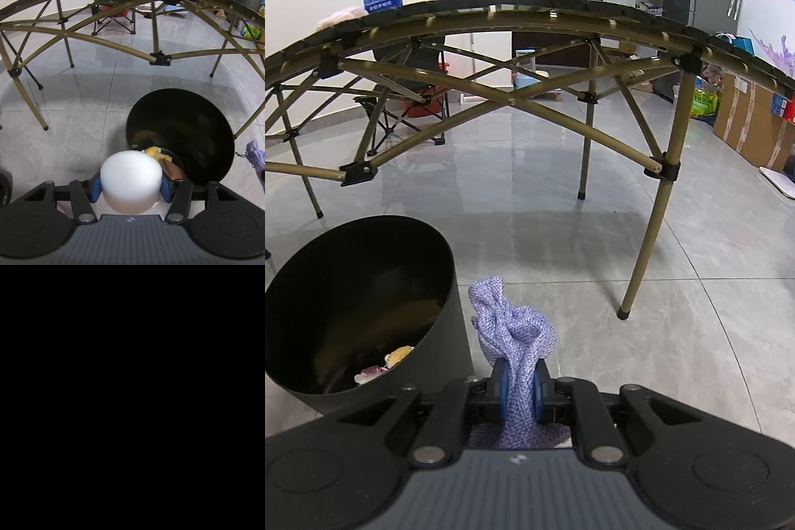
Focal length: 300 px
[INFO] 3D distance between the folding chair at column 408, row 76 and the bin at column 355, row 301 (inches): 11.5
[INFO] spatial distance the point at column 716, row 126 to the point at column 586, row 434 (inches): 90.9
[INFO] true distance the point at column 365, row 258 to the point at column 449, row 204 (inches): 20.2
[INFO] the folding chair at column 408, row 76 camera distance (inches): 9.8
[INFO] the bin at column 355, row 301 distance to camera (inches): 14.3
